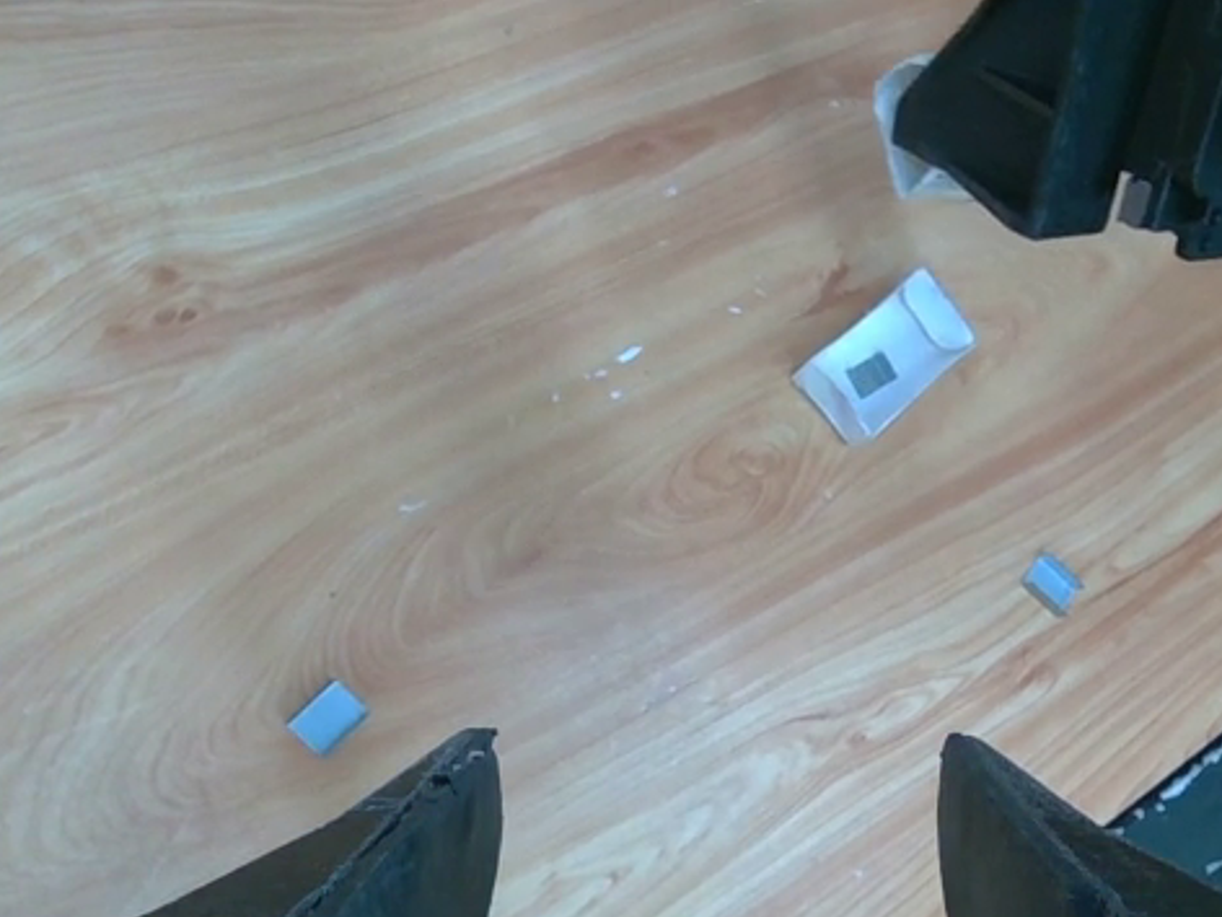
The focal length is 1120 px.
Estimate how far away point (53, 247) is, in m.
0.28
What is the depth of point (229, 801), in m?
0.28
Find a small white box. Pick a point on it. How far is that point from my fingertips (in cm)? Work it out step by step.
Where the fingertips would meet: at (716, 750), depth ≈ 14.9 cm
Small white box: at (910, 343), depth ≈ 35.9 cm
Ahead = object depth - fingertip depth = 35.9 - 14.9 = 21.0 cm
Right of the fingertips ≈ 6.0 cm
Down from the fingertips ≈ -10.6 cm
Total distance = sqrt(ahead^2 + right^2 + down^2) = sqrt(21.0^2 + 6.0^2 + (-10.6)^2) = 24.3 cm
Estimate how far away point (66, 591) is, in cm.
27.4
